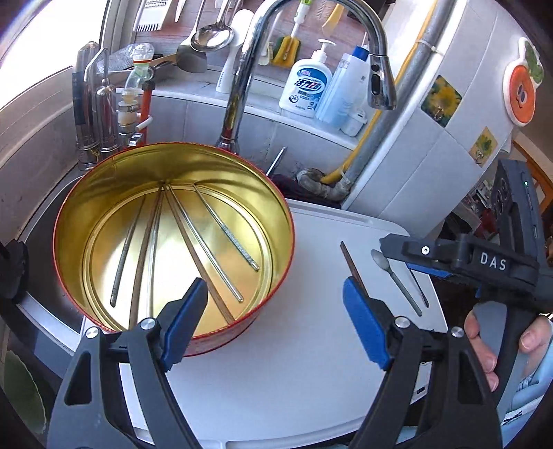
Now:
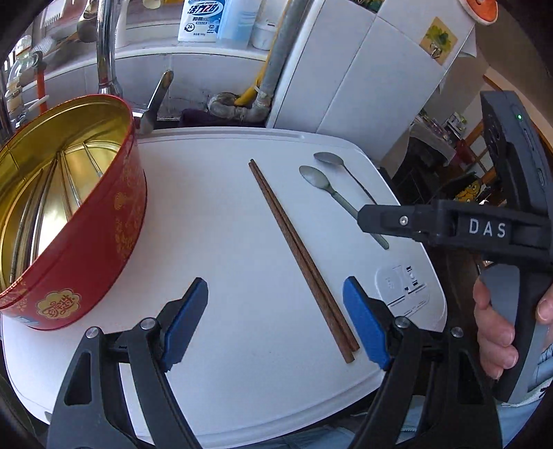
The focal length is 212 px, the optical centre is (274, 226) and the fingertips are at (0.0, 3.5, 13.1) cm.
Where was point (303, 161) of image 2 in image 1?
[373, 245]
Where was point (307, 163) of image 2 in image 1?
[376, 248]
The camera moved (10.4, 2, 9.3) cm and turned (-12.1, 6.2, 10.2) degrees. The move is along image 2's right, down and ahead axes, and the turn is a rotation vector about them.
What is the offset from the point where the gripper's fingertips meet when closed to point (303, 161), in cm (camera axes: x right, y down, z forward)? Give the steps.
Match in image 1: (373, 245)
Lens distortion: too large to triangulate
Depth by eye ≈ 30.0 cm
Right of the camera ≈ 4.3 cm
Down from the camera ≈ -9.6 cm
From the fingertips = (right, down, depth) - fingertips = (4.3, -9.6, 30.0) - (0.0, 3.5, 13.1) = (4.3, -13.1, 16.9) cm
Would the fingertips close on that exact spot? no
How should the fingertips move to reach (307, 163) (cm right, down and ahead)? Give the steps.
Match in image 1: (376, 248)
Lens distortion: too large to triangulate
Depth by eye ≈ 29.9 cm
Right of the camera ≈ 4.8 cm
Down from the camera ≈ -9.3 cm
From the fingertips = (right, down, depth) - fingertips = (4.8, -9.3, 29.9) - (0.0, 3.5, 13.1) = (4.8, -12.8, 16.8) cm
Would the fingertips close on that exact spot? no
